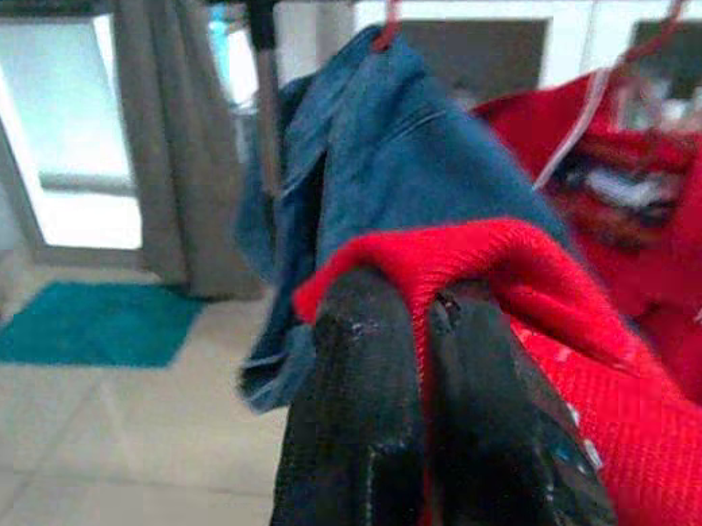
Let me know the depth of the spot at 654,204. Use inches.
Somewhere near 15 in.
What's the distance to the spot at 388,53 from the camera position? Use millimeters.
The camera is 348 mm from the spot at 388,53.
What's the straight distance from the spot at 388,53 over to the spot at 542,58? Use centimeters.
Best guess: 60 cm.
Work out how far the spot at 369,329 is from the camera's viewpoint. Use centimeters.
Roughly 7 cm.
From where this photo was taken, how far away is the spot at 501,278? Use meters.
0.09 m from the camera.
